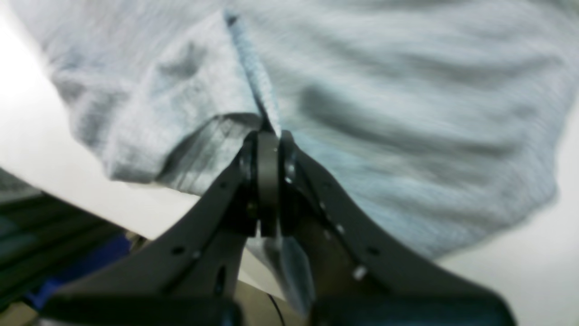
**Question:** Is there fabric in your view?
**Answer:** Yes, there is.

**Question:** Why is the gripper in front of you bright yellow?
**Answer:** It isn't yellow; the gripper is black.

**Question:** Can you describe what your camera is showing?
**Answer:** A black gripper reaches over a crumpled pale blue-grey cloth, pinching some of the fabric, with the cloth lying on a white surface.

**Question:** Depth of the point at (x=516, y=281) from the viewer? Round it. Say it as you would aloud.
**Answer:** Seven inches

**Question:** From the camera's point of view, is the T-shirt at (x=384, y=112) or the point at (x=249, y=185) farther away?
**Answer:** The T-shirt at (x=384, y=112)

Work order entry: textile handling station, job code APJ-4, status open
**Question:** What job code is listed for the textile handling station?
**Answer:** APJ-4

